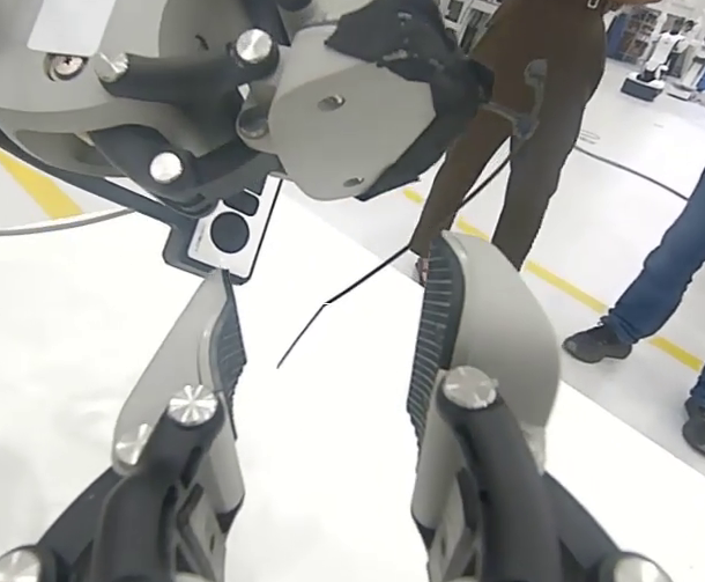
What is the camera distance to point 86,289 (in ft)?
1.250

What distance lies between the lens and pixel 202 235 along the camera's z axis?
0.710 feet

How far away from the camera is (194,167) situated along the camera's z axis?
0.124 m

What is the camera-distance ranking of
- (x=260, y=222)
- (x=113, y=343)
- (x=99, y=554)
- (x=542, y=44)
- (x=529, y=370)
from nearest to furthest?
(x=99, y=554) < (x=529, y=370) < (x=260, y=222) < (x=113, y=343) < (x=542, y=44)

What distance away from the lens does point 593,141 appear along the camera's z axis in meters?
4.173

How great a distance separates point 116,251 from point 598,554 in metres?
0.436

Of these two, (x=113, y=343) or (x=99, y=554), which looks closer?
(x=99, y=554)

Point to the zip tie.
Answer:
[343, 295]

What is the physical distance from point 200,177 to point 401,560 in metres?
0.252

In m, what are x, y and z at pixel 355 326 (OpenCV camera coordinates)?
(0.001, 0.030, 0.450)

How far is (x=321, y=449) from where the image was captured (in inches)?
13.25

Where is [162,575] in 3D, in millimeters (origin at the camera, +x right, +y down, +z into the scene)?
(-23, 35, 63)

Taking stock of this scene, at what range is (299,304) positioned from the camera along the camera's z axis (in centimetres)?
45.2

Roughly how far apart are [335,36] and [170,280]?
1.173ft

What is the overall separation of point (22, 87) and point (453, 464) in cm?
12.8

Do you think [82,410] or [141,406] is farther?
[82,410]

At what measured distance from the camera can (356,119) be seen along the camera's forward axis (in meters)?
0.115

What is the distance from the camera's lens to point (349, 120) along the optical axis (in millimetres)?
115
